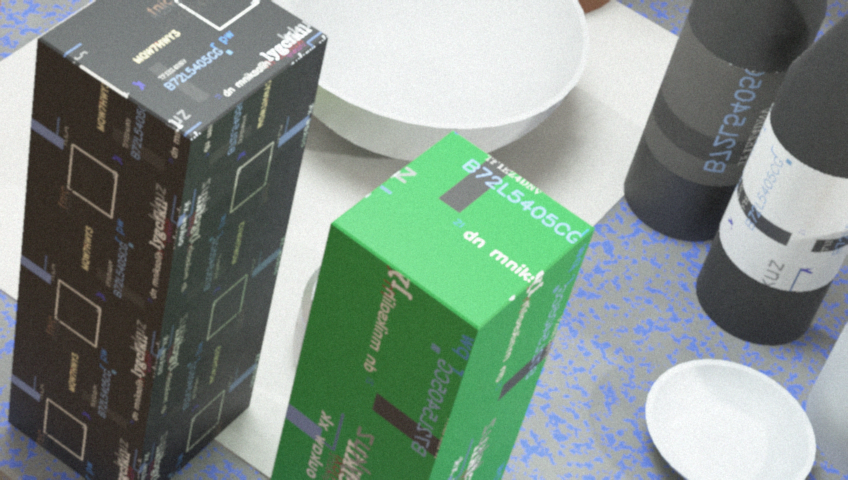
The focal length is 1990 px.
Question: How far from the camera would you say the spot at (122, 392) is?
Answer: I'd estimate 77.9 centimetres.

Question: i need the depth for the box seen at (155, 225)
Answer: I'd say 70.8 centimetres.

Question: What depth would a depth sensor at the camera report for the bowl seen at (728, 424)?
Answer: The camera is 92.0 centimetres from the bowl seen at (728, 424).

